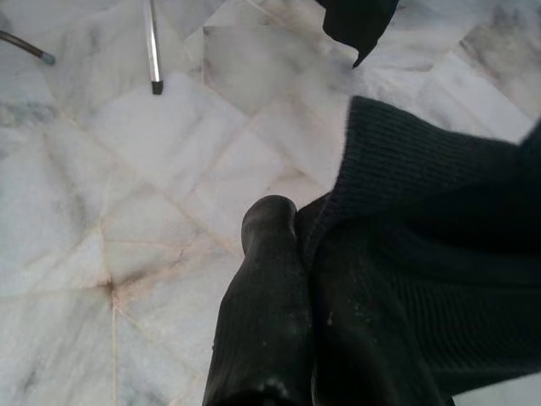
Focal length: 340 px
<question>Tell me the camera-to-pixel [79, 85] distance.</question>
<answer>866mm.</answer>
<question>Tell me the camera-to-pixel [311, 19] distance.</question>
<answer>965mm.</answer>
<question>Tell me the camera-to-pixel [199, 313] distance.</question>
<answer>681mm.</answer>
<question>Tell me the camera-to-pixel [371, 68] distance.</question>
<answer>912mm.</answer>
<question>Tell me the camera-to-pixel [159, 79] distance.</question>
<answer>847mm.</answer>
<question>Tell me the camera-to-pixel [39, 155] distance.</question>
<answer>798mm.</answer>
